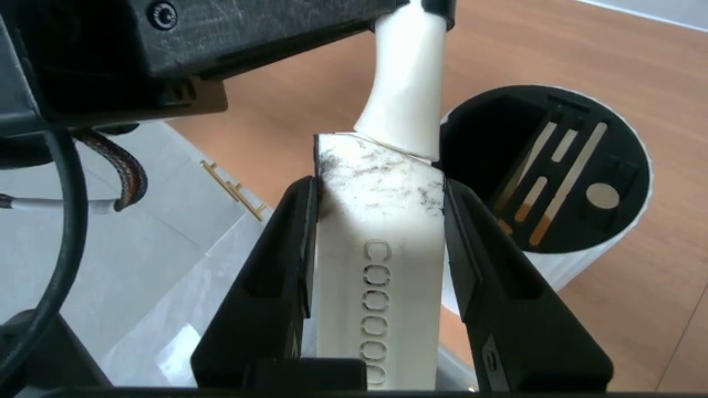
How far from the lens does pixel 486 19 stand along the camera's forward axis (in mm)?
683

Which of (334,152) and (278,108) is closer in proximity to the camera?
(334,152)

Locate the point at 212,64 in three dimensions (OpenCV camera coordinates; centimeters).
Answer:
(-4.6, -4.4, 11.7)

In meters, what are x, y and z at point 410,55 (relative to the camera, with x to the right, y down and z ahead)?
(0.019, -0.047, 0.118)

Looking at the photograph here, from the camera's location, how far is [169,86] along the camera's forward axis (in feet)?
0.41

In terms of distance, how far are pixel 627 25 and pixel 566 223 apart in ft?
1.85

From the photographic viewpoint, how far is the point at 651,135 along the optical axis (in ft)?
1.60

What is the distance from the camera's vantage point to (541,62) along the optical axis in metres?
0.60

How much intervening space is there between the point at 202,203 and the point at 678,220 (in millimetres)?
1233

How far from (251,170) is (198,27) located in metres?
0.49

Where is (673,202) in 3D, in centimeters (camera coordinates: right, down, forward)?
(39.7, 0.6, 43.8)

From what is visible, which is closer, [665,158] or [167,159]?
[665,158]

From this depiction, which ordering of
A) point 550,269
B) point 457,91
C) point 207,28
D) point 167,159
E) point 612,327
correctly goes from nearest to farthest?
point 207,28 → point 550,269 → point 612,327 → point 457,91 → point 167,159

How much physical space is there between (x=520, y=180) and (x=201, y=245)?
1301 mm

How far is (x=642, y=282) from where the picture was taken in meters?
0.40

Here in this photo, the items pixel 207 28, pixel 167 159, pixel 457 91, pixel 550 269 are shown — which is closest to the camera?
pixel 207 28

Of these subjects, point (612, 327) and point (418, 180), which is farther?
point (612, 327)

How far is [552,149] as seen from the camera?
0.27 meters

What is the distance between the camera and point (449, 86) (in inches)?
23.46

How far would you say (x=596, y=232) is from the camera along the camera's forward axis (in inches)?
9.31

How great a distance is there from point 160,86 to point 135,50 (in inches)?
0.57

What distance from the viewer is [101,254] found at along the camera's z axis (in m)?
1.07

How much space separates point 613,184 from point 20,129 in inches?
12.25
